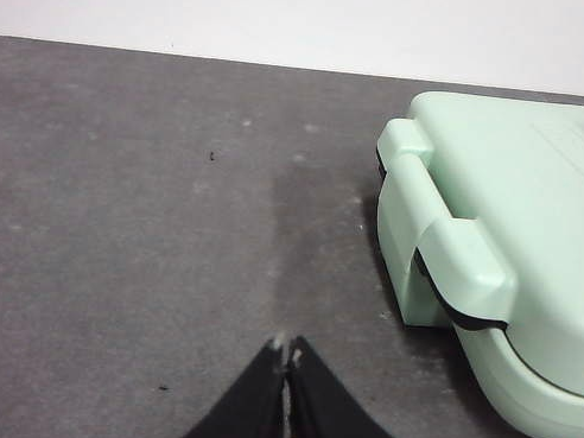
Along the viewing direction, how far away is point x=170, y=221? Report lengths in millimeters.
366 mm
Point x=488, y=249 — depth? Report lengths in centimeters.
23.8 cm
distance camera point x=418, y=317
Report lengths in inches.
11.8 in
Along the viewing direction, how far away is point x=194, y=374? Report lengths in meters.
0.259 m
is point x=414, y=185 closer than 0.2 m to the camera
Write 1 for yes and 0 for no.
0
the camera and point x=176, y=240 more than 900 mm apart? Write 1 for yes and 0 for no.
0
